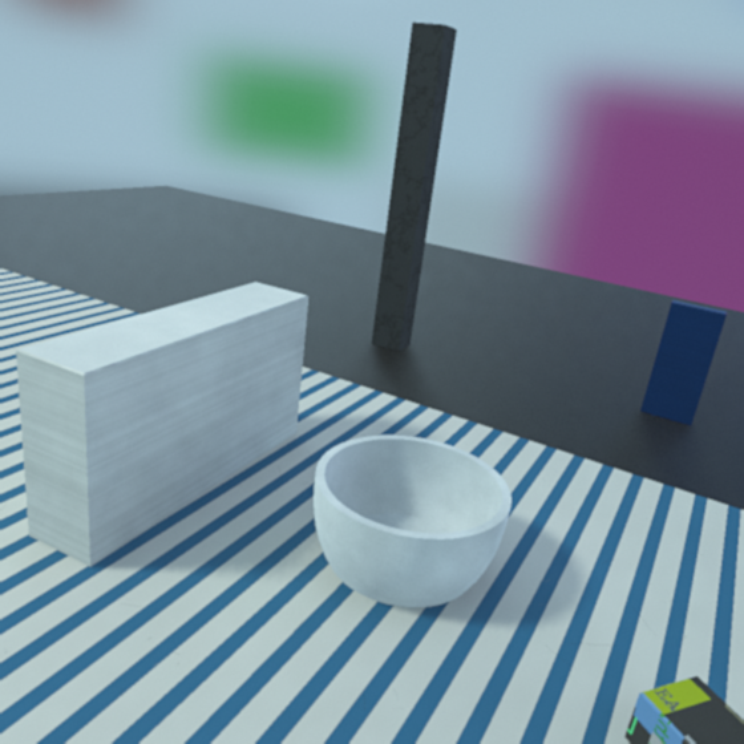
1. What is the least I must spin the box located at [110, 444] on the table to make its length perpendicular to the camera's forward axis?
about 63 deg
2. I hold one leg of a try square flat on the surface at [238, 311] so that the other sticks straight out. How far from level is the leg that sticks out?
about 89 deg
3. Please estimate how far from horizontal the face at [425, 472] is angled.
about 83 deg
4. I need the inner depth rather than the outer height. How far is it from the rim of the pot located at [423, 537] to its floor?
about 1.8 inches
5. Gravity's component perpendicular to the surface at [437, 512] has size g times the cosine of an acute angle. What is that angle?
about 67 deg
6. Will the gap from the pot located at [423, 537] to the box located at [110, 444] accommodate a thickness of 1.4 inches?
yes
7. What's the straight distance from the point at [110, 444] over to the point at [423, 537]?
about 6.2 inches
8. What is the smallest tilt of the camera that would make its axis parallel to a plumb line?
about 69 deg
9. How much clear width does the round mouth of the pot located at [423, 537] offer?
about 3.7 inches
